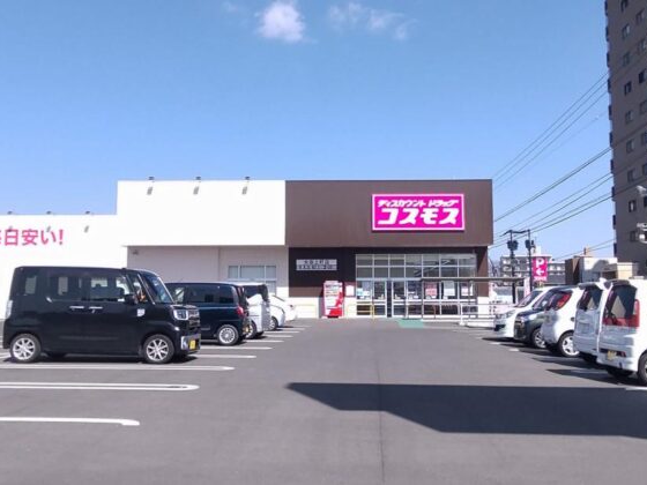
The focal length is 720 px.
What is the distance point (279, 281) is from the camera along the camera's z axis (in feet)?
128

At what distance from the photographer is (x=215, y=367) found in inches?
548

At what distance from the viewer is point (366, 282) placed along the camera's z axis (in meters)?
38.7

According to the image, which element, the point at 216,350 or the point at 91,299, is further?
the point at 216,350

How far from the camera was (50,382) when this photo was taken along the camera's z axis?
11.7 m

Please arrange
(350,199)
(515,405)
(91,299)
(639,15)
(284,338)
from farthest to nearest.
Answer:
(639,15) → (350,199) → (284,338) → (91,299) → (515,405)

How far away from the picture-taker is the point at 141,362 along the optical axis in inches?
582

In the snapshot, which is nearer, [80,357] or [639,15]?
[80,357]

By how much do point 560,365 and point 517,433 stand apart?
24.7 feet

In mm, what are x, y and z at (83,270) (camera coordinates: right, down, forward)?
(-4795, 568, 14642)

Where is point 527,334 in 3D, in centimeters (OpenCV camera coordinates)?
(545, 246, 1906)

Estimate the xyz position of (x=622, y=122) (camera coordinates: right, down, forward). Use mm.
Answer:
(24888, -9965, 59141)

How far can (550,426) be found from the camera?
8.14 metres

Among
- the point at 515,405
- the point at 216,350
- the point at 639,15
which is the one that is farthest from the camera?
the point at 639,15

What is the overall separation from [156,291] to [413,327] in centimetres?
1692

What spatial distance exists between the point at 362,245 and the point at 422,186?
437 cm

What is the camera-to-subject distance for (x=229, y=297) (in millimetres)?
19335

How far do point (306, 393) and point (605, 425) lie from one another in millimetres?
4286

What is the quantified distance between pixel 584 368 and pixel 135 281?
908 centimetres

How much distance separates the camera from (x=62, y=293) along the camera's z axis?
14524mm

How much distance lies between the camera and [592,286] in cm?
1373

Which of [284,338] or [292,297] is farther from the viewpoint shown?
[292,297]

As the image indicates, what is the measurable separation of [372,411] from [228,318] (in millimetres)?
10512
